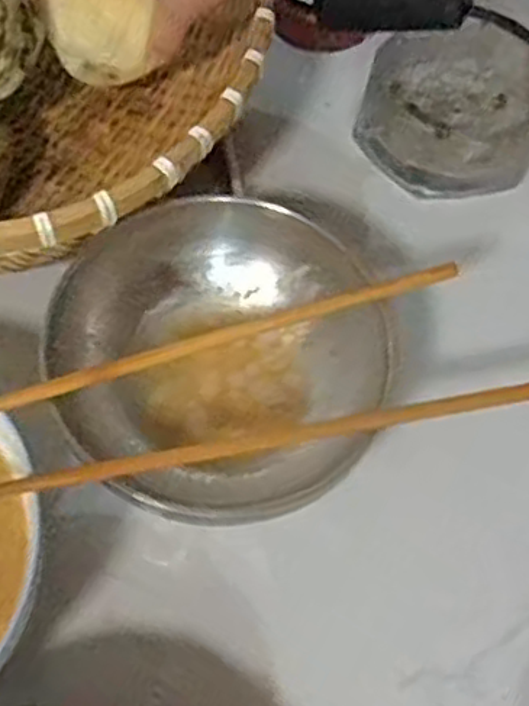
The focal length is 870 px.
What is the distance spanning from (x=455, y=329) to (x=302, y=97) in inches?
7.87

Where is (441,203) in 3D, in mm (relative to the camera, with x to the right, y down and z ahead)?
(99, -86, 503)

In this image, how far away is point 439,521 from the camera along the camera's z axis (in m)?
0.426

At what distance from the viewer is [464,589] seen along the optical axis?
0.420m

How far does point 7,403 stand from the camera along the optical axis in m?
0.360

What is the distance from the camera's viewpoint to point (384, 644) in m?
0.413

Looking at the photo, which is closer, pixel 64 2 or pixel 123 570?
pixel 123 570

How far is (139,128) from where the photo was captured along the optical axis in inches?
20.11

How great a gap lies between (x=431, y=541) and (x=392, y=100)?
25.8cm

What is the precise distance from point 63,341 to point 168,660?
15.6 centimetres

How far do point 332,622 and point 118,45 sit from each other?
1.054 feet

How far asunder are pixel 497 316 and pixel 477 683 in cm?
18.6

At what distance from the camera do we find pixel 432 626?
0.416 metres

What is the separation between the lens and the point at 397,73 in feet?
1.729

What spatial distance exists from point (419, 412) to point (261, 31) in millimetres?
218

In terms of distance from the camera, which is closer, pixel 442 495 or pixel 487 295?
pixel 442 495

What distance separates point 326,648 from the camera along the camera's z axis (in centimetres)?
40.9

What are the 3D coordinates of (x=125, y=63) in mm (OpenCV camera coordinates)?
(-79, -165, 477)

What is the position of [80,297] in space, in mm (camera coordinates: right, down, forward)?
(-91, -28, 420)

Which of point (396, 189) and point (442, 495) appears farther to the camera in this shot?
point (396, 189)

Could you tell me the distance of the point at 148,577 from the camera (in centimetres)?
40.7
